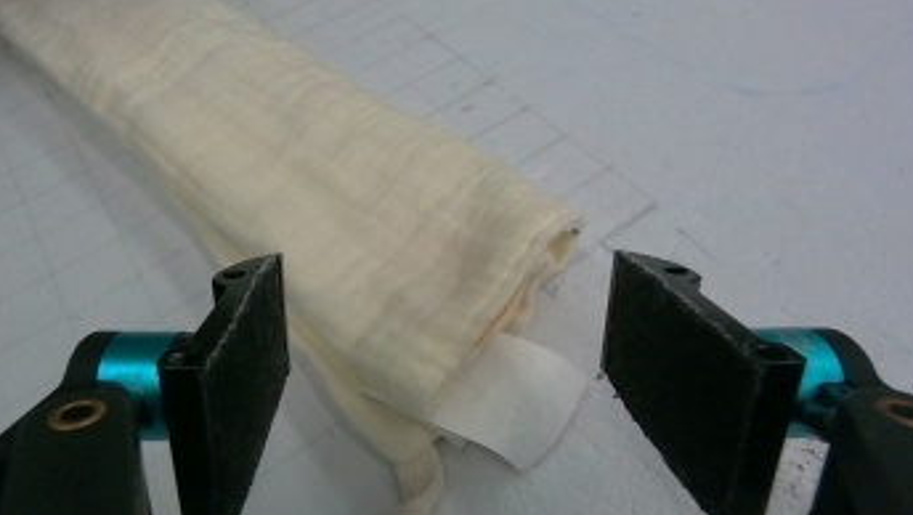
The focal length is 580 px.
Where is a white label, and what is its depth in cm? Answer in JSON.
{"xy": [516, 404], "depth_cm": 14.3}
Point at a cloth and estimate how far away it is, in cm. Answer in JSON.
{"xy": [330, 205], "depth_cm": 15.8}
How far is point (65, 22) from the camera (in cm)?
23.5
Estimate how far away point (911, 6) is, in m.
0.214
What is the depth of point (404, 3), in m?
0.252
